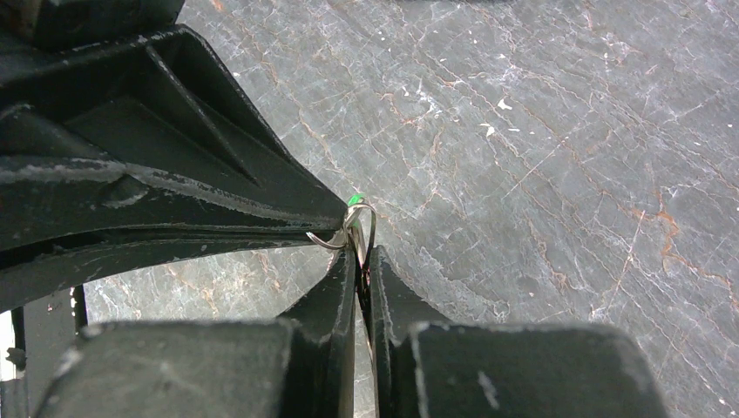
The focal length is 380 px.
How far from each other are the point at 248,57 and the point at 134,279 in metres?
0.208

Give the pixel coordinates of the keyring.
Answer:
[363,225]

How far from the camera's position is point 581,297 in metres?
0.240

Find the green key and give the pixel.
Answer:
(355,198)

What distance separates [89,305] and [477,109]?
1.076 feet

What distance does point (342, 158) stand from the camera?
0.291 metres

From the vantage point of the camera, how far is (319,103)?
0.309m

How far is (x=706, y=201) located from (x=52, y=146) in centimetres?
33.7

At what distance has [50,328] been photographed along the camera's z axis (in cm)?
27.5

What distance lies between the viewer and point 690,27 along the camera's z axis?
0.292 meters

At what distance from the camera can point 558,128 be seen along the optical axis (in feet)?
0.913

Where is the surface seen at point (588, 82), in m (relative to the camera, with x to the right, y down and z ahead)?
(0.170, -0.099, 0.287)

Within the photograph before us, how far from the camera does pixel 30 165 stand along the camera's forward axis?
2.23 inches

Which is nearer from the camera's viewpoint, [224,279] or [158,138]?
[158,138]

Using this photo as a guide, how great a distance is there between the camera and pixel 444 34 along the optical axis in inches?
12.46

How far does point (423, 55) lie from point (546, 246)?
0.591 ft

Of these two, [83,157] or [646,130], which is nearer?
[83,157]

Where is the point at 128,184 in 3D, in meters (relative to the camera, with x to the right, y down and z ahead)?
(-0.047, -0.005, 0.073)

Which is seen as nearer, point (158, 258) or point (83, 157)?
point (83, 157)
